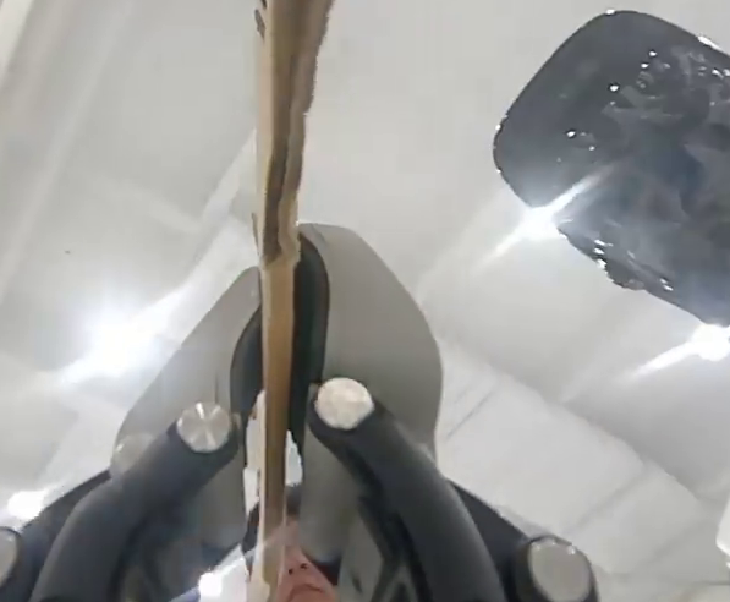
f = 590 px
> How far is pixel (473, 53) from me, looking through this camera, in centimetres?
357.2 centimetres
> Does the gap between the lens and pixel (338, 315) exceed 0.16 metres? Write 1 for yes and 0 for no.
0
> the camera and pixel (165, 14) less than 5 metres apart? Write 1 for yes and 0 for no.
1
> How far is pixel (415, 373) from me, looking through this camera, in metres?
0.100 metres
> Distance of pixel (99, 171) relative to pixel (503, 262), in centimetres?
292.0 centimetres
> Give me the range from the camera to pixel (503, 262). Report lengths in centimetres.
426.2 centimetres
